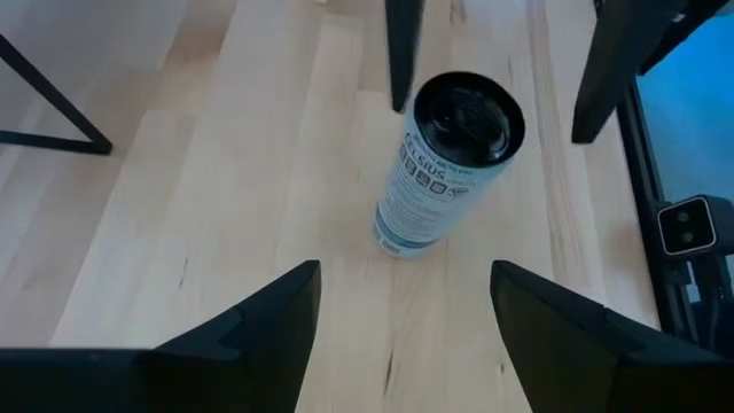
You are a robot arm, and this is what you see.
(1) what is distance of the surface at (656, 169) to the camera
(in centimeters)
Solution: about 37.2 centimeters
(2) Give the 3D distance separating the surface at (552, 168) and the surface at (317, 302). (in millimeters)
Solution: about 331 millimeters
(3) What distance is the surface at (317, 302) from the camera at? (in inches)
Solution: about 3.9 inches
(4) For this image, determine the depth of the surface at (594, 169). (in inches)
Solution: about 14.4 inches
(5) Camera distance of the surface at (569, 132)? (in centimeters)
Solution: about 38.0 centimeters
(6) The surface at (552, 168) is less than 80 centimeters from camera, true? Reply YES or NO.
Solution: YES
